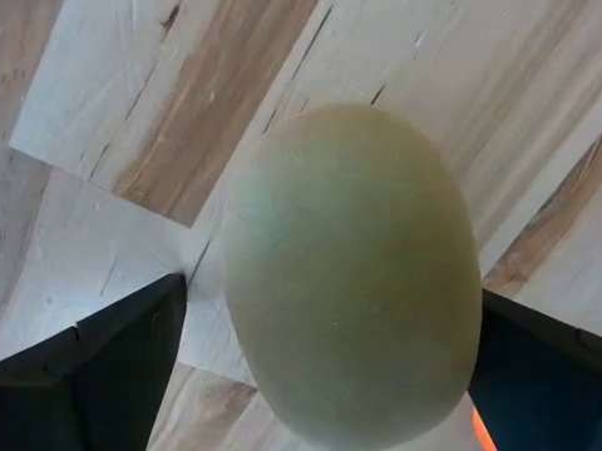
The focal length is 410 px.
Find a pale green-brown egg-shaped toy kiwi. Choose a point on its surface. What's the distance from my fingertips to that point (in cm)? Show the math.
Where the fingertips would meet: pixel (309, 299), depth ≈ 11.0 cm
Pale green-brown egg-shaped toy kiwi: pixel (351, 271), depth ≈ 6.9 cm
Forward = object depth - fingertip depth = 6.9 - 11.0 = -4.1 cm
Right of the fingertips ≈ 0.3 cm
Down from the fingertips ≈ -1.2 cm
Straight-line distance = √(forward² + right² + down²) = √((-4.1)² + 0.3² + (-1.2)²) = 4.3 cm
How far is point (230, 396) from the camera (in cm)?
12.5
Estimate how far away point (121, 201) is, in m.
0.094
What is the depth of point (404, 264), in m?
0.069
